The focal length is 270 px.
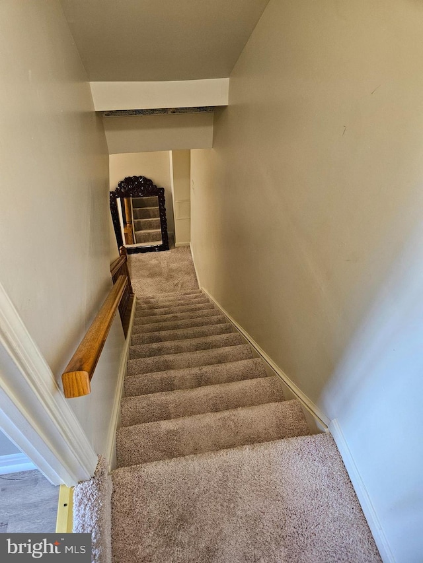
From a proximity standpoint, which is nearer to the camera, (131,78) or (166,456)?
(166,456)

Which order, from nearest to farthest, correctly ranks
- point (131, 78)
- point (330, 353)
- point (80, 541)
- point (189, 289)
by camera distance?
point (80, 541) → point (330, 353) → point (131, 78) → point (189, 289)

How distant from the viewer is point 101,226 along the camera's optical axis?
1.76 m

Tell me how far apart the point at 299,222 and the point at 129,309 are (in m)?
2.45

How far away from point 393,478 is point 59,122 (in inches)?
64.3

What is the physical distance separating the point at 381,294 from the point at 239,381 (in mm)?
1042

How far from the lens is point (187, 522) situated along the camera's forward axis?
2.99ft

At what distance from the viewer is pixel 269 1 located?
1286mm

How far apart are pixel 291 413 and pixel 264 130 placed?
56.9 inches

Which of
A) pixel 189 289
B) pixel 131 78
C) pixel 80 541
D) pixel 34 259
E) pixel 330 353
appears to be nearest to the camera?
pixel 34 259

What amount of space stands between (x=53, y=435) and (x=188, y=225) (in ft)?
18.2

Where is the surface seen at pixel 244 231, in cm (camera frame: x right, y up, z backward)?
(24, 36, -199)

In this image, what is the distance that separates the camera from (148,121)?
108 inches

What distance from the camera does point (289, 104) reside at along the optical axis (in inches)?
44.7

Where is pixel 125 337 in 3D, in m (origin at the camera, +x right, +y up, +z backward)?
(-0.69, -0.46, -2.22)

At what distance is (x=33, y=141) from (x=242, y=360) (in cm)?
165

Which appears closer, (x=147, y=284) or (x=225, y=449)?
(x=225, y=449)

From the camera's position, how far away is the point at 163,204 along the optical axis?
5.84 meters

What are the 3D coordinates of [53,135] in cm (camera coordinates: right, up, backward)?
(-53, 49, -93)

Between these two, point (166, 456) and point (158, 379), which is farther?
point (158, 379)

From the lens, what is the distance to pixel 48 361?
0.69m

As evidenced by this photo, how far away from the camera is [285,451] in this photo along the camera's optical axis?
1.08m

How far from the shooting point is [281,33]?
45.9 inches
